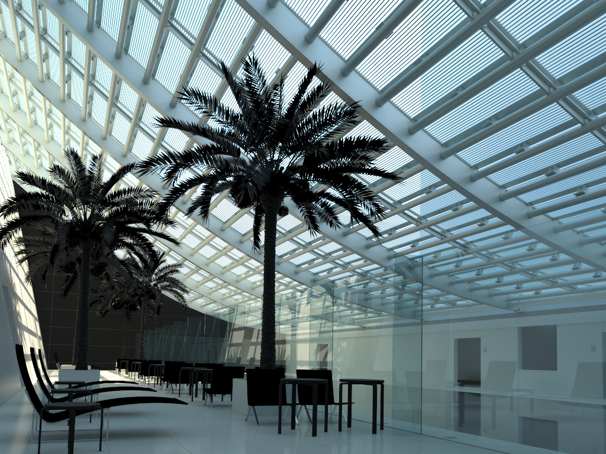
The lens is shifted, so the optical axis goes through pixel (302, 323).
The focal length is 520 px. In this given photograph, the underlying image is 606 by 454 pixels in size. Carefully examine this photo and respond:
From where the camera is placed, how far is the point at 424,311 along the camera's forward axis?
7.65 m

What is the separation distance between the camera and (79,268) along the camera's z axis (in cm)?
1947

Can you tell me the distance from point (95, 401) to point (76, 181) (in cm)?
564

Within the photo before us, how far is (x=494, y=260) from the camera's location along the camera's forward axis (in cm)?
643

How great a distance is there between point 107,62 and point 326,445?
13497mm

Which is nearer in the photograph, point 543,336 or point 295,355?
point 543,336

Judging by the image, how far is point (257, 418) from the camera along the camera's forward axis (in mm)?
9052

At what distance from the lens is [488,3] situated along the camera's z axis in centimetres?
835

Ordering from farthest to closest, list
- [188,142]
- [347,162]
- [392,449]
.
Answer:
[188,142] → [347,162] → [392,449]

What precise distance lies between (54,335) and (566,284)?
3664 centimetres

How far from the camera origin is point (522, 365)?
595 centimetres

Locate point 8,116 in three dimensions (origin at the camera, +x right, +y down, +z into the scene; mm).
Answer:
(-13953, -9809, 24451)

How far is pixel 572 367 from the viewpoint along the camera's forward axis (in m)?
5.36

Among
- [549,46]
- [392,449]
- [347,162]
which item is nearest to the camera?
[392,449]

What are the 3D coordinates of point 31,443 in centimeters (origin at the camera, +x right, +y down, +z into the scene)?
(-315, 140, 600)

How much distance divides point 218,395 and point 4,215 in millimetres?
7321

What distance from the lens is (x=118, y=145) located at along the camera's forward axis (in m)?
20.5

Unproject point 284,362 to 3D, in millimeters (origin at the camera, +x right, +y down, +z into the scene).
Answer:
(-450, 961, 12463)

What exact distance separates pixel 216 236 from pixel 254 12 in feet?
41.5

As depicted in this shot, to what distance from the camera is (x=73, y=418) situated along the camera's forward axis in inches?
207

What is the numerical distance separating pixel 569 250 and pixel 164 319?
36.4 meters

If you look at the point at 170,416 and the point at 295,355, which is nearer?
the point at 170,416

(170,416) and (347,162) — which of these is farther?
(347,162)
